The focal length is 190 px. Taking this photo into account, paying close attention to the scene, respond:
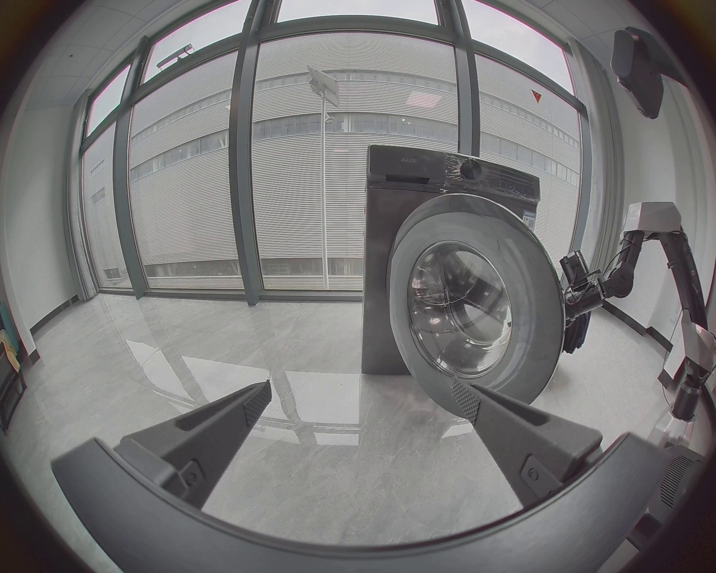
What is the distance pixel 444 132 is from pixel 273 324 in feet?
5.450

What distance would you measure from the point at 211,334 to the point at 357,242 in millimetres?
1113

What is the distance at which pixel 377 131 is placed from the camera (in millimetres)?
1017

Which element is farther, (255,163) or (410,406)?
(255,163)

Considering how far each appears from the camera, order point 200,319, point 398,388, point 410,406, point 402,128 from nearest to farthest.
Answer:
point 410,406 → point 398,388 → point 402,128 → point 200,319

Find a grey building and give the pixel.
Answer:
(403,103)

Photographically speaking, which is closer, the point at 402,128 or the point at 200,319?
the point at 402,128

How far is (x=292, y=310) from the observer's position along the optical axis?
1292mm

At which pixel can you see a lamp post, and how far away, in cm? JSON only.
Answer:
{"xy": [322, 172], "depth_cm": 112.7}

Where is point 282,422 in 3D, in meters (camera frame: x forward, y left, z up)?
(0.569, 0.262, -0.479)

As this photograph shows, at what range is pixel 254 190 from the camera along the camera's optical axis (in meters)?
1.156

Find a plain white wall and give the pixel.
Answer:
(36, 239)

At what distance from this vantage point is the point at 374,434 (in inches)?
21.47

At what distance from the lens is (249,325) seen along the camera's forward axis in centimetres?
110.1

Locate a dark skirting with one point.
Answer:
[52, 313]

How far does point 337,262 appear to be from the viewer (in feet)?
4.480

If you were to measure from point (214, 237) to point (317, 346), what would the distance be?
116.2cm

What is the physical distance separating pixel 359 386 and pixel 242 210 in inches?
48.35

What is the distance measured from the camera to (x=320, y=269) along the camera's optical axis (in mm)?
1390

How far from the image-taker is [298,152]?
1067mm

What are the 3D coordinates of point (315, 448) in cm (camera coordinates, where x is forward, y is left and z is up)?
(49.4, 13.2, -51.2)
